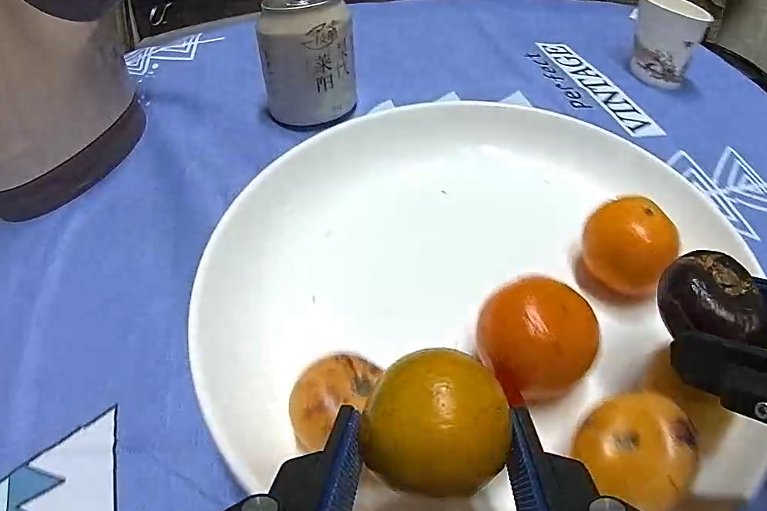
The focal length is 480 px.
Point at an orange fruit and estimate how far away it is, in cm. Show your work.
Position in the image: (538, 331)
Endpoints: (499, 289), (577, 381)
Size in pixels = sqrt((577 - 499)^2 + (381 - 289)^2) = 121 px
True size ≈ 4.3 cm
Distance = focal length * true size / size in pixels = 480 * 4.3 / 121 = 17.1 cm
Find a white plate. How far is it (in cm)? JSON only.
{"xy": [374, 241], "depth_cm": 23.3}
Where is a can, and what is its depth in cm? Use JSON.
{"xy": [305, 33], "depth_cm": 25.4}
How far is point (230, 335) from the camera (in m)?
0.173
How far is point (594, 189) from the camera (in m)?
0.258
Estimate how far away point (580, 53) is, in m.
0.414
